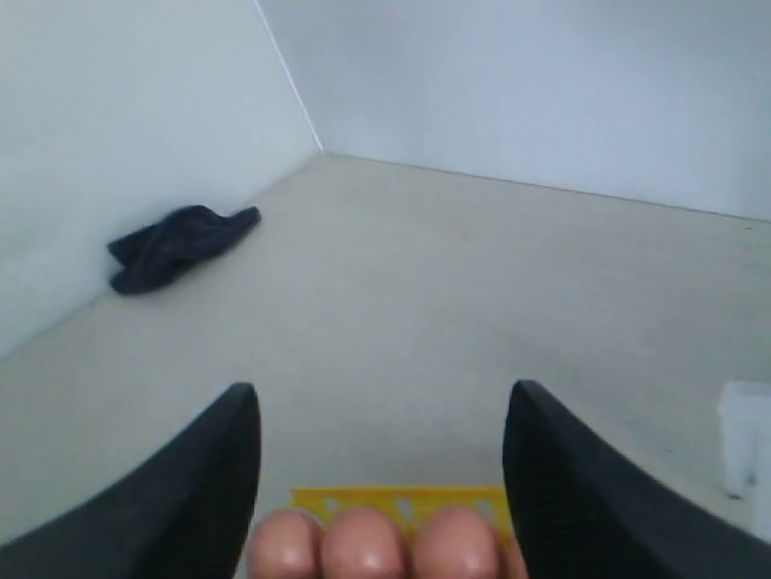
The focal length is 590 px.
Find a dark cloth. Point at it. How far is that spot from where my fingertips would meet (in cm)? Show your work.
Where the fingertips would meet: pixel (381, 422), depth ~ 12.0 cm
Dark cloth: pixel (182, 246), depth ~ 76.6 cm
Ahead = object depth - fingertip depth = 76.6 - 12.0 = 64.6 cm
Right of the fingertips ~ -25.8 cm
Down from the fingertips ~ -5.4 cm
Distance = sqrt(ahead**2 + right**2 + down**2) = sqrt(64.6**2 + (-25.8)**2 + (-5.4)**2) = 69.8 cm
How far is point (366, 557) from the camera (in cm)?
28.1
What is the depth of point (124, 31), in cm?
72.9
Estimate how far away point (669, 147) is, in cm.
48.8
